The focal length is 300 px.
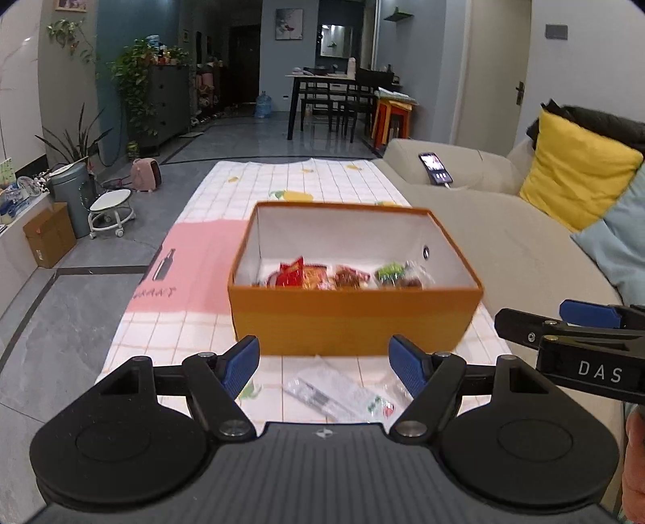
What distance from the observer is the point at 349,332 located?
13.41 inches

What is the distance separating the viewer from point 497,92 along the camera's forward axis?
6.763ft

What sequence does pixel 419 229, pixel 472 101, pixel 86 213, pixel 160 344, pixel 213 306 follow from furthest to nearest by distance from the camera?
pixel 472 101
pixel 86 213
pixel 419 229
pixel 213 306
pixel 160 344

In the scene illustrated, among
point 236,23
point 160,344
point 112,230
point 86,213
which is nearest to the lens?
point 160,344

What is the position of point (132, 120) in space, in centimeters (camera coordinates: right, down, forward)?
(-186.1, -144.0, 221.4)

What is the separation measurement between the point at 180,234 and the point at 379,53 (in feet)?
13.250

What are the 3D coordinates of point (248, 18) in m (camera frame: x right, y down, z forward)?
(-1.395, -4.619, 3.983)

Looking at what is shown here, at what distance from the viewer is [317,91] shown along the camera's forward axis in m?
3.174

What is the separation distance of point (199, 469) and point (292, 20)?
17.451 ft

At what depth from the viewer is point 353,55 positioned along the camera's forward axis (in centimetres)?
410.3

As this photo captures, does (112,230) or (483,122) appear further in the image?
(483,122)

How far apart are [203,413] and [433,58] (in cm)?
291.2

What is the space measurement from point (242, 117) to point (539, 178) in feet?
14.939

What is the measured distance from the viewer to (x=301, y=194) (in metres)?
0.780

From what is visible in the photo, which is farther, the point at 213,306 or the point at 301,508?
the point at 213,306

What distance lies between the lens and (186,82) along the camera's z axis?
2.996 m

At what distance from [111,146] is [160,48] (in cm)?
130.9

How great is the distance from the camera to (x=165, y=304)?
42.1 cm

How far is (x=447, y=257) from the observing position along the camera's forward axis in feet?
1.385

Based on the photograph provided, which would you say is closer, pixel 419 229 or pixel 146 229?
pixel 419 229

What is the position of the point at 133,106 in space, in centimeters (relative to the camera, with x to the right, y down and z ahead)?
(-181.9, -154.9, 212.1)

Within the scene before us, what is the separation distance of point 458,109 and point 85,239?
2917mm

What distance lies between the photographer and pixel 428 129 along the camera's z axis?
2357 mm
